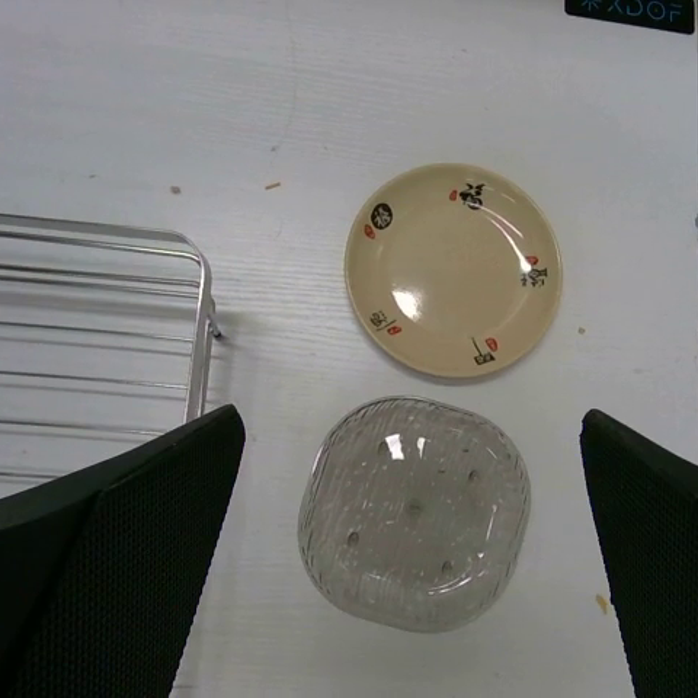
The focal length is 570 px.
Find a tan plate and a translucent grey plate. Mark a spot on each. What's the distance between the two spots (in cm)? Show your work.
Tan plate: at (452, 258), depth ≈ 41.3 cm
Translucent grey plate: at (413, 515), depth ≈ 38.8 cm
Gap in the image plane ≈ 18.1 cm
Depth gap = 41.3 - 38.8 = 2.5 cm
Total distance = sqrt(gap in the image plane^2 + depth gap^2) = sqrt(18.1^2 + 2.5^2) = 18.3 cm
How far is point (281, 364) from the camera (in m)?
0.390
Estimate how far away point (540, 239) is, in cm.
41.2
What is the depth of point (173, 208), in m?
0.393
